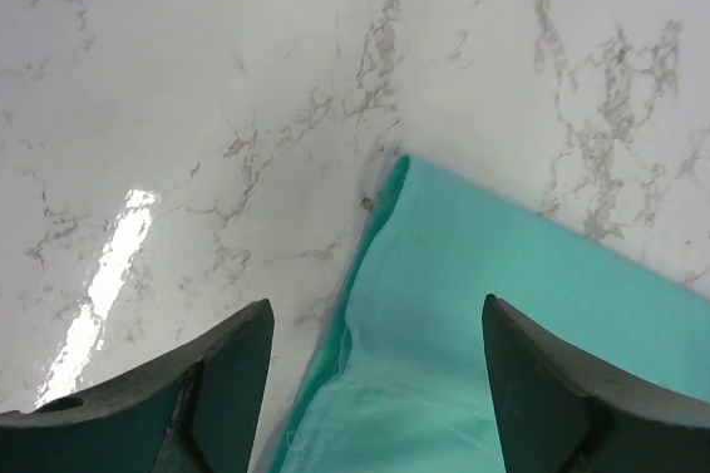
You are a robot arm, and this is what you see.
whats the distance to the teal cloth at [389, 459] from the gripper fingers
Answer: 16.1 cm
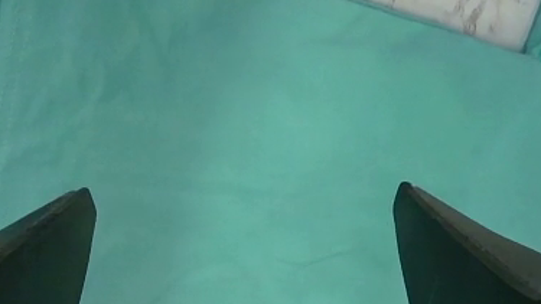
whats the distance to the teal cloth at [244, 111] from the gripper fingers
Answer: 19.1 cm
